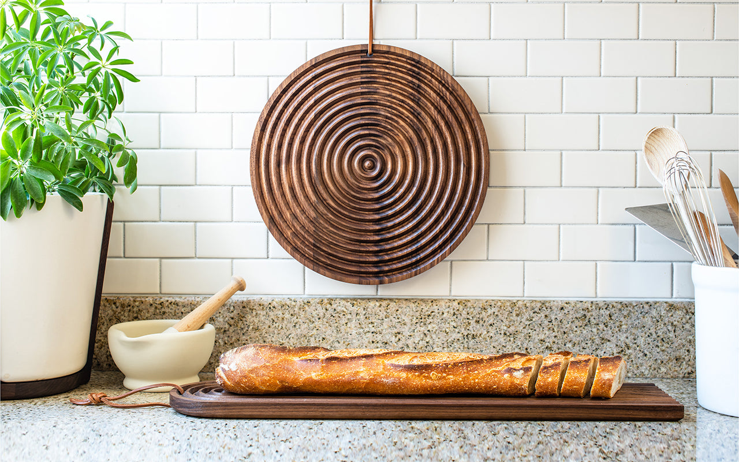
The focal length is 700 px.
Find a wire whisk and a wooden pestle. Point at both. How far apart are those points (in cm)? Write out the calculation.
Wire whisk: at (691, 207), depth ≈ 90.8 cm
Wooden pestle: at (208, 306), depth ≈ 92.6 cm
Offset in the image plane ≈ 64.2 cm
Depth offset = 92.6 - 90.8 = 1.8 cm
Total distance = √(offset in the image plane² + depth offset²) = √(64.2² + 1.8²) = 64.2 cm
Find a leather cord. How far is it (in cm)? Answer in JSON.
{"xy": [108, 398], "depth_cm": 86.5}
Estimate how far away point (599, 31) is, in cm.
100.5
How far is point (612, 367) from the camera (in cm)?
83.2
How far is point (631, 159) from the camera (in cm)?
100.5
